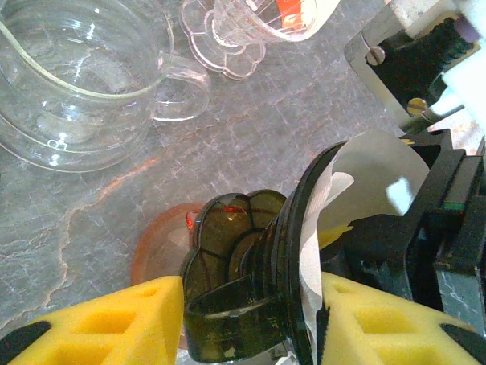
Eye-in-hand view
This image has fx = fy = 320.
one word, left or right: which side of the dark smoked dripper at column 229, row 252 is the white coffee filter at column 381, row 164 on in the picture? right
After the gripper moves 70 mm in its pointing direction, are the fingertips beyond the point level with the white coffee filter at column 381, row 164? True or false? True.
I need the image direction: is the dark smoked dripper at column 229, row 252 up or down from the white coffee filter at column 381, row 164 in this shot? down
